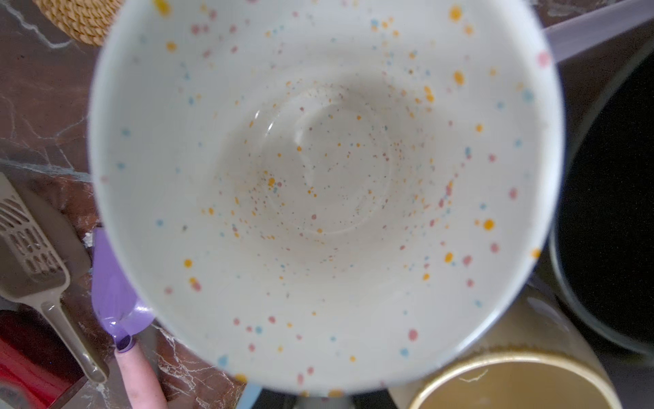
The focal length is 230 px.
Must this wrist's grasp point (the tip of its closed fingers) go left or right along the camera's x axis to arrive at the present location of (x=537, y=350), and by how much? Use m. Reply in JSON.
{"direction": "right", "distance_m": 0.080}

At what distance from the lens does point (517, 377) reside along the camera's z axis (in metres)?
0.13

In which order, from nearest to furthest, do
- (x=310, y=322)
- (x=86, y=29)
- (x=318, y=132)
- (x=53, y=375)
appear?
(x=310, y=322) → (x=318, y=132) → (x=86, y=29) → (x=53, y=375)

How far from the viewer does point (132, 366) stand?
0.690 ft

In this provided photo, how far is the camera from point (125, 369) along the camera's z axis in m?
0.21

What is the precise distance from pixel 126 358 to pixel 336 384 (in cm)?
25.4

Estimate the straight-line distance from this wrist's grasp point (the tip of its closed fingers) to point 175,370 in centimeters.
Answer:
24.6

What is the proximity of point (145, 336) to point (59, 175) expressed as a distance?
0.16 meters

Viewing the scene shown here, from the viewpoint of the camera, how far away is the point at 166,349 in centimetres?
23.7

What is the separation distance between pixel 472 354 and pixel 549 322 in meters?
0.04

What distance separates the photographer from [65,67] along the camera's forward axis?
173 mm

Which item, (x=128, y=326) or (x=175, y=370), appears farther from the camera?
(x=175, y=370)

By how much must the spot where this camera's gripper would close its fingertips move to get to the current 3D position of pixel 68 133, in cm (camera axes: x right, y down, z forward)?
(-20.9, -10.5, 9.3)

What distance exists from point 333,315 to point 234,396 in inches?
9.97

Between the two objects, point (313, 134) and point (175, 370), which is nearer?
point (313, 134)

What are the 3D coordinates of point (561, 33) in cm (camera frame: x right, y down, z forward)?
(12.9, -8.7, 12.5)

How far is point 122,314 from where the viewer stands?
0.647ft

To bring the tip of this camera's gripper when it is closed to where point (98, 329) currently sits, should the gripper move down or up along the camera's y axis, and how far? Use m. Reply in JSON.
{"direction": "down", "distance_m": 0.073}

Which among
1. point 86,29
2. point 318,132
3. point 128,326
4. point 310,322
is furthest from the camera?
point 128,326

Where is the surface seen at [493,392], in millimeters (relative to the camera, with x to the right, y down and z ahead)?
(100, 106, 137)

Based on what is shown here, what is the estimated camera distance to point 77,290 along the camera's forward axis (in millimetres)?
227

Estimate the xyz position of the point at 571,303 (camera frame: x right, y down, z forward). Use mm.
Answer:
(69, 26, 65)

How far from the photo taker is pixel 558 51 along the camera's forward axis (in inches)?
5.15

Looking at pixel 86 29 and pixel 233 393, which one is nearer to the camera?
pixel 86 29

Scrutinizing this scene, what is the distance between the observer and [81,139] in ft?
0.61

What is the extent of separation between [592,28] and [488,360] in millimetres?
171

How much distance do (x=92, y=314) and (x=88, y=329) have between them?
0.02 metres
